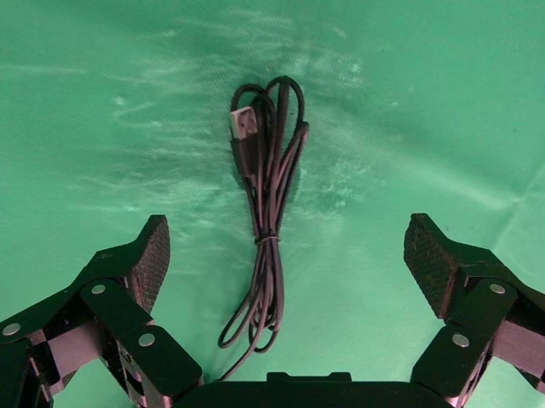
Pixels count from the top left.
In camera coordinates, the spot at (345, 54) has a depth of 0.18 m.
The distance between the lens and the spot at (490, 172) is 0.22 m.
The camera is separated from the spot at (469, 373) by 0.07 m.
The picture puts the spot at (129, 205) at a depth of 0.17 m.
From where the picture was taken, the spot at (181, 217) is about 0.18 m away.
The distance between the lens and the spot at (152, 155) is 0.17 m.
